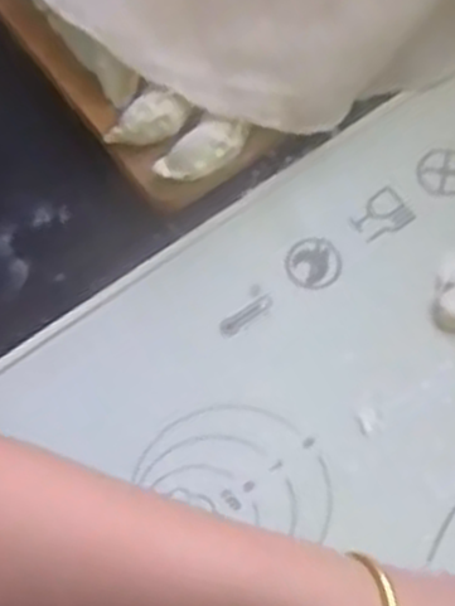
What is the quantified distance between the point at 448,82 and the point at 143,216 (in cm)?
19.5

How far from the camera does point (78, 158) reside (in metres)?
0.602

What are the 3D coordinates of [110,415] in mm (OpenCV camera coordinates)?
(-60, 58, 525)

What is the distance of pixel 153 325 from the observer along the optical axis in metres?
0.544

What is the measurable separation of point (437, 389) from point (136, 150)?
0.682ft

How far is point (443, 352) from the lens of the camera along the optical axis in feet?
1.712

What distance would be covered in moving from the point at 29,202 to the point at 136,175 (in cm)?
6.8

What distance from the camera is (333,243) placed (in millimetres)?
554

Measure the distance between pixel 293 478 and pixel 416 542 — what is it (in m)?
0.070

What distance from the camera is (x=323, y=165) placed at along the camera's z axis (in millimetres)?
576

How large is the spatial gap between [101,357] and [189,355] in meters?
0.046

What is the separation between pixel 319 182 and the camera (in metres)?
0.570

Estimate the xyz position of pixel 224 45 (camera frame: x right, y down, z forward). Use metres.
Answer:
(0.000, -0.141, 0.573)

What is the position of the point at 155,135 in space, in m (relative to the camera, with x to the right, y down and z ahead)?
(-0.038, -0.090, 0.560)

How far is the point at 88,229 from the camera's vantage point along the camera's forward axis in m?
0.575

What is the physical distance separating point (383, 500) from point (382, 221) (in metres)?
0.158

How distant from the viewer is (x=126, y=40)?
22.65 inches

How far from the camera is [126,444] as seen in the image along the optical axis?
0.518 meters
